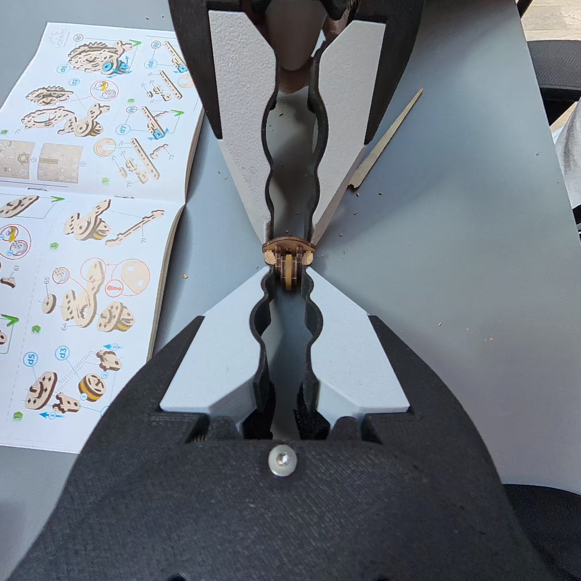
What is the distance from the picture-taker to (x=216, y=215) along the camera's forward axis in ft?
0.541

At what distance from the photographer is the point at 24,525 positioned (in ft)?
0.404

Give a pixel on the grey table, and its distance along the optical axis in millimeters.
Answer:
(440, 251), 161 millimeters

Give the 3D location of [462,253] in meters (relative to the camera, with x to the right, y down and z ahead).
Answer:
(0.113, -0.024, 0.161)

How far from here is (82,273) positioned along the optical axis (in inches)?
5.64

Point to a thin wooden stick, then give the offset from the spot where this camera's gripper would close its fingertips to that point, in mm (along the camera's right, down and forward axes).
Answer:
(386, 138), offset (70, -96, 24)

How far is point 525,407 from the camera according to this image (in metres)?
0.139

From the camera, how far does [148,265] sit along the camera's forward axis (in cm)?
14.5

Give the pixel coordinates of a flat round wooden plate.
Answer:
(287, 246)

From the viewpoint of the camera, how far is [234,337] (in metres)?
0.085

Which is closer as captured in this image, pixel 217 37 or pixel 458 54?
pixel 217 37

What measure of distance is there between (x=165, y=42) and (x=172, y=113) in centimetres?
7.6

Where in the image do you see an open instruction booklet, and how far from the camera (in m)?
(88, 220), 0.152 m

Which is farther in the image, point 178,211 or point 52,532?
point 178,211

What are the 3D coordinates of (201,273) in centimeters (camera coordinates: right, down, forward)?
(-5.7, -1.1, 15.5)

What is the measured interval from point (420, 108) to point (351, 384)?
0.219 metres

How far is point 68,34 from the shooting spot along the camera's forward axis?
7.77 inches

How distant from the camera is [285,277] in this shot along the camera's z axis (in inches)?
5.43

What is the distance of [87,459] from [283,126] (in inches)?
8.22

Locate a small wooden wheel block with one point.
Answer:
(287, 267)

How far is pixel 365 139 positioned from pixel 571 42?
0.531 m

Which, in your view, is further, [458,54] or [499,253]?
[458,54]
